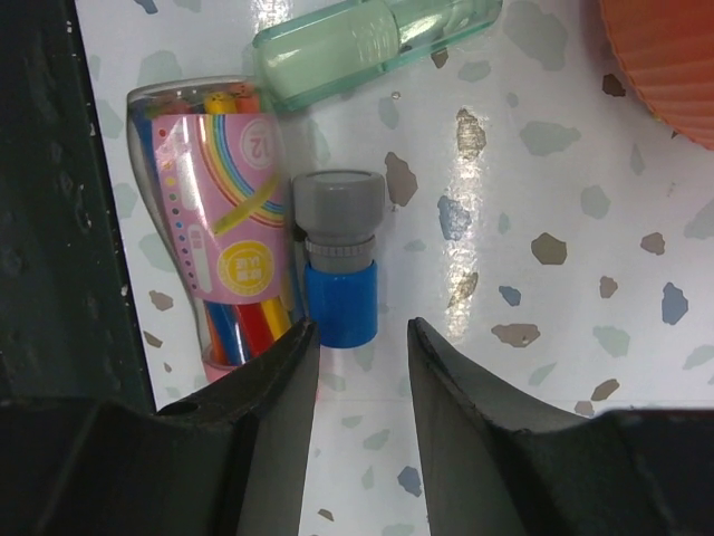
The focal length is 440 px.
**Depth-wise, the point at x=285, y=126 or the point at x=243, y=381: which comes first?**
point at x=243, y=381

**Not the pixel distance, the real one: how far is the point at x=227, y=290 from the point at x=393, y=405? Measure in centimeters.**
10.2

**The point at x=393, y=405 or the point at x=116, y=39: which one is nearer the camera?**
point at x=116, y=39

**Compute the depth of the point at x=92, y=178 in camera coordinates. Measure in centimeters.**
17.3

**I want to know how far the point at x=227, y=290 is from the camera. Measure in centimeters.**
14.5

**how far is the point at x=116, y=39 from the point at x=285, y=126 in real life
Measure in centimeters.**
6.7

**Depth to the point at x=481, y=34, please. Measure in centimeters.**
15.4

